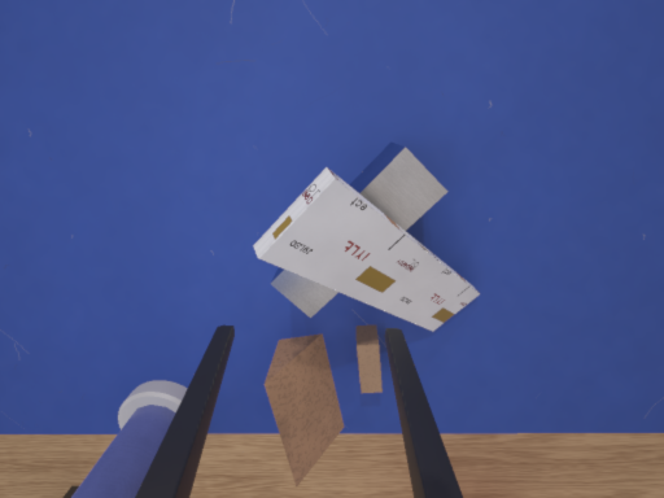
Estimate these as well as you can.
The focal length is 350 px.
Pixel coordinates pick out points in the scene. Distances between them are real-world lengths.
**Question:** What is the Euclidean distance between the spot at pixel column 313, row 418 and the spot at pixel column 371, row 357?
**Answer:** 9.2 cm

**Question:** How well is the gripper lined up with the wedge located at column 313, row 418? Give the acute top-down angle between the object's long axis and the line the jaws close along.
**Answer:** 77 degrees

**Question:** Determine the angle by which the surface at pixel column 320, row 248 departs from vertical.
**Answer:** 54 degrees

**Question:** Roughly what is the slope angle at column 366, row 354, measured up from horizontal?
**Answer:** 0 degrees

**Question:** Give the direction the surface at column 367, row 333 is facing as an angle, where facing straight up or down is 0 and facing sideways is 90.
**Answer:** 90 degrees

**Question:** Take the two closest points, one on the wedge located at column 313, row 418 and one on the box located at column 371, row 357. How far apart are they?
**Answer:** 3.0 cm

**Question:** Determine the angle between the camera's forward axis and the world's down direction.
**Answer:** 20 degrees

